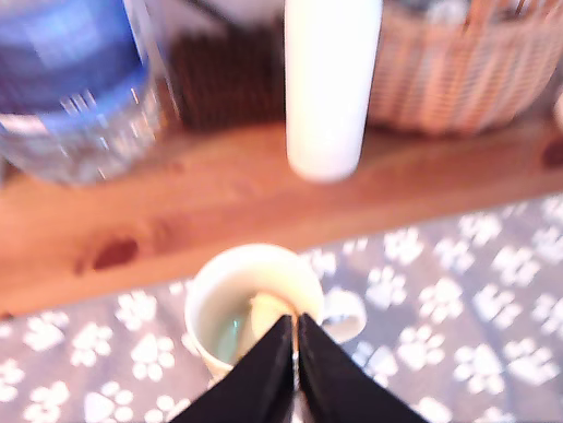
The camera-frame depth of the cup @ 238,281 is 13.0 in.
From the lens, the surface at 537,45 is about 15.4 in away.
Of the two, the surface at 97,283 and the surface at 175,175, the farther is the surface at 175,175.
